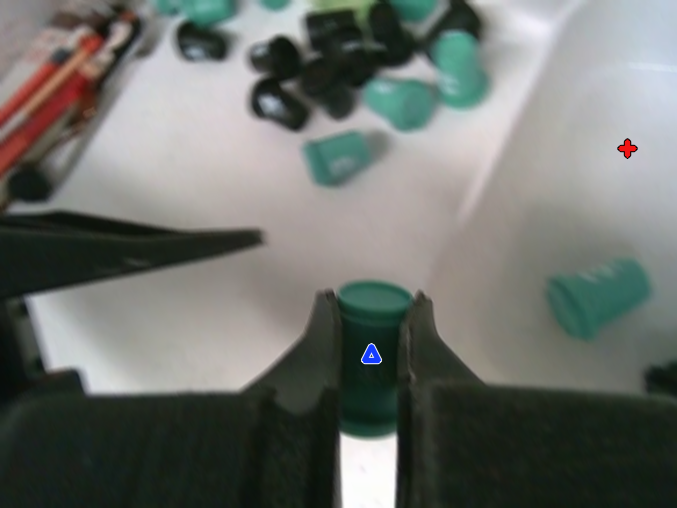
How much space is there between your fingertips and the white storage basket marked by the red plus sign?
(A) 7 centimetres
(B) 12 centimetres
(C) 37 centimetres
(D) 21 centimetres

(D) 21 centimetres

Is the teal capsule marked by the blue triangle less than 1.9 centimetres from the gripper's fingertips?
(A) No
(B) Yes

(A) No

